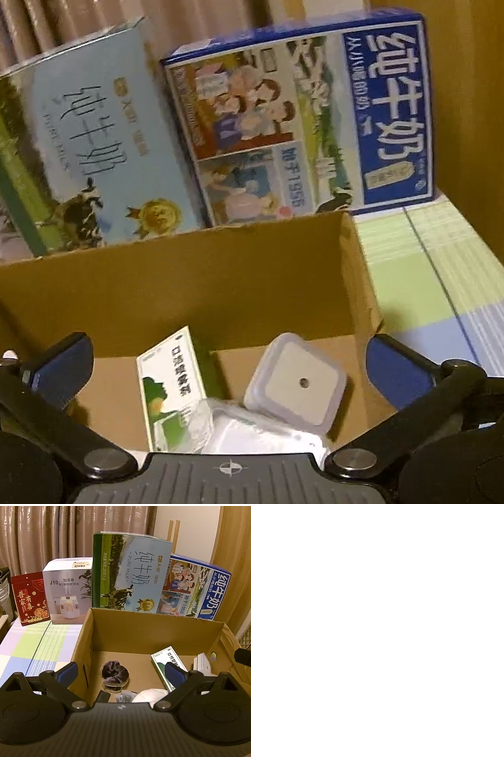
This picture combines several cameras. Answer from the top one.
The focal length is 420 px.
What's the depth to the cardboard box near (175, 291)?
325 millimetres
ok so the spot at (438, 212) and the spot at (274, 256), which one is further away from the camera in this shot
The spot at (438, 212)
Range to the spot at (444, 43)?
460 millimetres
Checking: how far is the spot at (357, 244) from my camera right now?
245 millimetres
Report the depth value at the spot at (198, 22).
1133 millimetres
